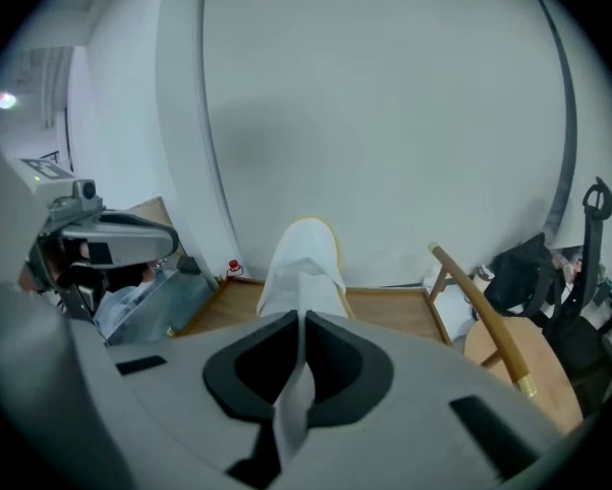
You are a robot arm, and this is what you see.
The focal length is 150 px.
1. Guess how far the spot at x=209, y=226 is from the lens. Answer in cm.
around 48.8 centimeters
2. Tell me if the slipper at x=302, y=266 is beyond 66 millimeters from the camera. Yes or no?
yes
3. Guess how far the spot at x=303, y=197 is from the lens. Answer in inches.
around 19.0 inches
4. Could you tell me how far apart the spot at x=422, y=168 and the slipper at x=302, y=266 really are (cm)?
around 49.6 centimeters
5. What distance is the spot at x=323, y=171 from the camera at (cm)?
around 43.4 centimeters
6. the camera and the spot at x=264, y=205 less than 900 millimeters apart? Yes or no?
yes
